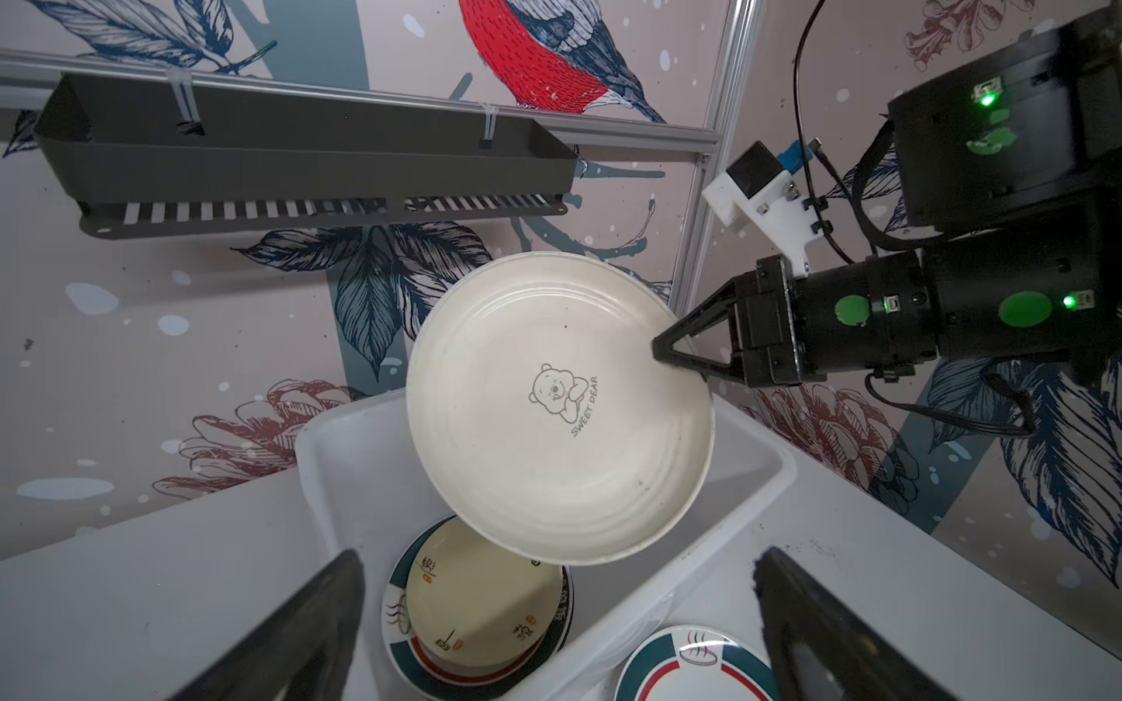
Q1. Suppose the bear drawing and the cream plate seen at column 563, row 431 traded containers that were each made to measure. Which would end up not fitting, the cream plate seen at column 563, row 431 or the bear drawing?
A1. the cream plate

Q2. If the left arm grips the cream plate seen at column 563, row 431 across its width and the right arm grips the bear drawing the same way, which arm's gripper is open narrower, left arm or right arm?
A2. right arm

